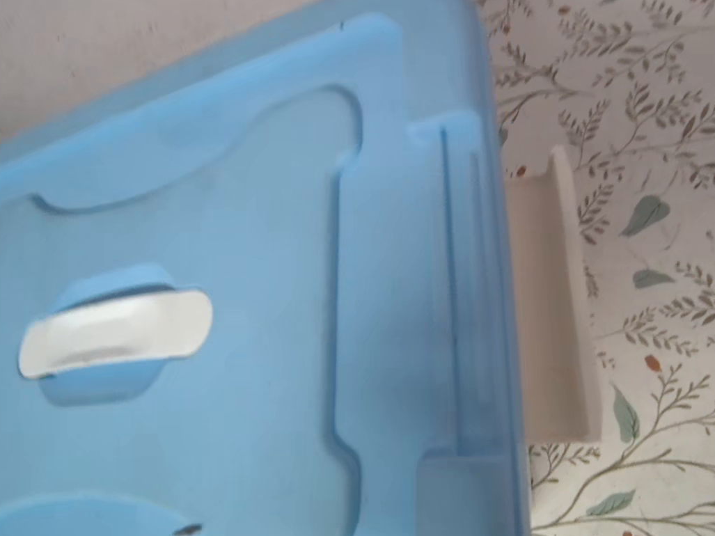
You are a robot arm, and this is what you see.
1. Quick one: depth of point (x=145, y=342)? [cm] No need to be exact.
19 centimeters
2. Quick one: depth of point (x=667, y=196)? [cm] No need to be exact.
27 centimeters
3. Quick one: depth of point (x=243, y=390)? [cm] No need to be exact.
16 centimeters
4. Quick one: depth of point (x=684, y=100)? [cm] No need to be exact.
29 centimeters
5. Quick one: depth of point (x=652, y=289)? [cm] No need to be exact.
26 centimeters
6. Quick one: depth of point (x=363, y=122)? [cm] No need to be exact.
17 centimeters
